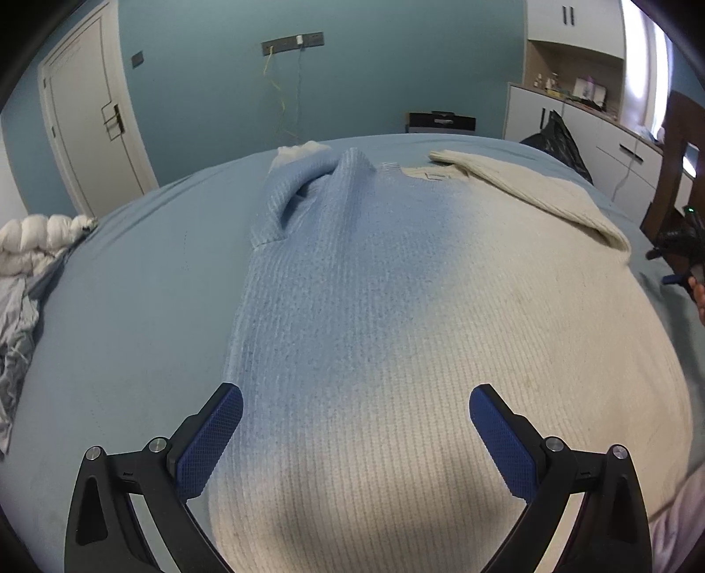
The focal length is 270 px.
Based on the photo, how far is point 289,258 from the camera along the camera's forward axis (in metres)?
0.317

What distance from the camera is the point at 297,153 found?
23.59 inches

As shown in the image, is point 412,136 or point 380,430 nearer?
point 380,430

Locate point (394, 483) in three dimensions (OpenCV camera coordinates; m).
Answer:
(0.027, 0.128, 0.162)

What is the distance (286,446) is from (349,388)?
0.228 ft

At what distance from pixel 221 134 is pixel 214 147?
0.316ft

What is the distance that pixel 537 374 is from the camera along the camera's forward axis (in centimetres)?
20.5

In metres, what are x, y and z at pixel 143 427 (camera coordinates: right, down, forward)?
(-0.216, 0.126, 0.191)

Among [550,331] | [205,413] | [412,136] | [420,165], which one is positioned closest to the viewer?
[205,413]

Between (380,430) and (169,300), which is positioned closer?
(380,430)

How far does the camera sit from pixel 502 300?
265 mm

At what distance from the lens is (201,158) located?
50.68 inches

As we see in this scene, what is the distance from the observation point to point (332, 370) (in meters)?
0.226

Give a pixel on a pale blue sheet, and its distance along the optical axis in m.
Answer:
[132,309], 0.301 m

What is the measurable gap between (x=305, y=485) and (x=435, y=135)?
88.2cm

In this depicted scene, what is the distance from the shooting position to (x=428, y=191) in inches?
16.47

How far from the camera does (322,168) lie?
18.18 inches

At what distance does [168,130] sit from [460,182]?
169.0 cm
